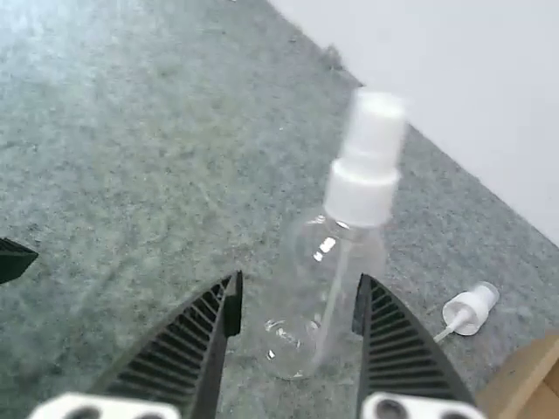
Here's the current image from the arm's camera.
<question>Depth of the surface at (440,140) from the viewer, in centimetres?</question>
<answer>38.9 centimetres.</answer>
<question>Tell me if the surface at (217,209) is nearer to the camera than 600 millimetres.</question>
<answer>Yes</answer>
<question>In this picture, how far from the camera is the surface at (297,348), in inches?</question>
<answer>The depth is 8.6 inches.</answer>
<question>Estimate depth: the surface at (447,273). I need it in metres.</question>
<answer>The surface at (447,273) sits about 0.290 metres away.</answer>
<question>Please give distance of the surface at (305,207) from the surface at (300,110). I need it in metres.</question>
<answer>I get 0.118 metres.</answer>
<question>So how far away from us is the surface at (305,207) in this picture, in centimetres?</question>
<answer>It's about 28.8 centimetres away.</answer>
